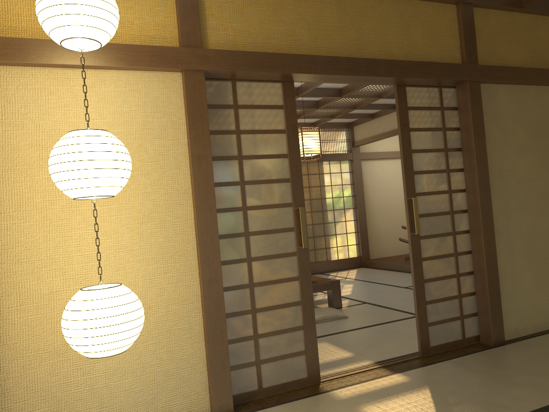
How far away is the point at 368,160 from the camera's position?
1002 cm

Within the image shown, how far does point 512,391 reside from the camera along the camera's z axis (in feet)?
9.89

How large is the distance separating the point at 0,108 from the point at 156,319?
151 cm

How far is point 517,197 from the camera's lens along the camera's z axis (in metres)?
4.24

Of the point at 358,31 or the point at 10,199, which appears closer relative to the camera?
the point at 10,199

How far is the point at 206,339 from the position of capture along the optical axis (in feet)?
9.89

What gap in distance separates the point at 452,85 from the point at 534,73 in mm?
852

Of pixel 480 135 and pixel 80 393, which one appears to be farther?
pixel 480 135

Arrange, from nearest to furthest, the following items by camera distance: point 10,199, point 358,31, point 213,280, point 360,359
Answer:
point 10,199 → point 213,280 → point 358,31 → point 360,359

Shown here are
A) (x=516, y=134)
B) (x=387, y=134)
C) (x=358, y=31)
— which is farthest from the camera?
(x=387, y=134)

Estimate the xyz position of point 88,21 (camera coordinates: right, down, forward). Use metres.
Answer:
(-0.82, -0.81, 2.10)

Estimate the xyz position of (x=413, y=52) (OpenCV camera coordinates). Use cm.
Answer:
(112, -124, 385)

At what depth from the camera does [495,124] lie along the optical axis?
164 inches

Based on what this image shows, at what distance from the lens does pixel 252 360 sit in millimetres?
3311

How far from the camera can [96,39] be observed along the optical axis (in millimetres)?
2178

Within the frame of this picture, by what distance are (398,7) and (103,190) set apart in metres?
2.88

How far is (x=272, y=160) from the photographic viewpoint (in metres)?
3.45

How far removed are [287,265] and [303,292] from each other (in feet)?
0.78

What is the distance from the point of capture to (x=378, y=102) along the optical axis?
8146 millimetres

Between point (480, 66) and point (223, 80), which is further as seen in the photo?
point (480, 66)

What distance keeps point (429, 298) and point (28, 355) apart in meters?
2.96

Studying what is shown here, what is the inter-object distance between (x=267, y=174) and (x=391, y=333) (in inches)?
86.9

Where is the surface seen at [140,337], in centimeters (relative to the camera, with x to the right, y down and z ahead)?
(-82, 80, 290)
